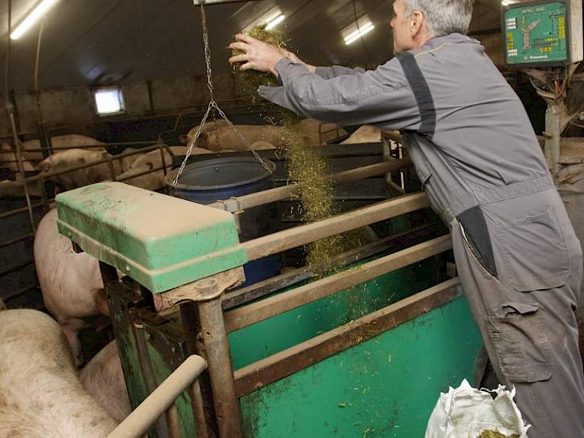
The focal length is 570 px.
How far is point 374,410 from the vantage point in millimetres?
1873

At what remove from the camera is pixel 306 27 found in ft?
38.1

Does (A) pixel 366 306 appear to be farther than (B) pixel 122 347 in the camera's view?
Yes

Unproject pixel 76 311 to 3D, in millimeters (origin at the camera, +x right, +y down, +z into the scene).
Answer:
(-1288, 556, 3527)

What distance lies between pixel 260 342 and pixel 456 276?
0.83 metres

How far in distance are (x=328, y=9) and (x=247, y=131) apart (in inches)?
178

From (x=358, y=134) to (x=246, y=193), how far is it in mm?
4802

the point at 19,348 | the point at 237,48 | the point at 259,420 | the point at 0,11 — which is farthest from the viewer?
the point at 0,11

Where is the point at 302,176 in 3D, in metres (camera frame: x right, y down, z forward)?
(0.04, -0.16, 2.13)

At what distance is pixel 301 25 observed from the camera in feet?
37.0

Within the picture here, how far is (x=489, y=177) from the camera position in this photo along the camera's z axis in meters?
1.75

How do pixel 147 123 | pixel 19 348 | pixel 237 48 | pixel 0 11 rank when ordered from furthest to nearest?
pixel 147 123
pixel 0 11
pixel 19 348
pixel 237 48

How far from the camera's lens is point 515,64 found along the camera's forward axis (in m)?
2.42

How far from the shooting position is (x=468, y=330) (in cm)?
212

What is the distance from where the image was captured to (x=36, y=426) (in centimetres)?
191

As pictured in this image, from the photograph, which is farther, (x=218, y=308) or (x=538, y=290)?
(x=538, y=290)

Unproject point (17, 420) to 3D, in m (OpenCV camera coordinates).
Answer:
(-0.89, 0.66, 1.94)

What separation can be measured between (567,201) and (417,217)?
777 millimetres

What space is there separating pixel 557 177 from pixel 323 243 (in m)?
1.16

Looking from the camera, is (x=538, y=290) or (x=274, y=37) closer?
(x=538, y=290)

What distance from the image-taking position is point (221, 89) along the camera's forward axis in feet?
41.2

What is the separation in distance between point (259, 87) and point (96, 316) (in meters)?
2.22

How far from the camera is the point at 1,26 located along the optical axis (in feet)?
21.2
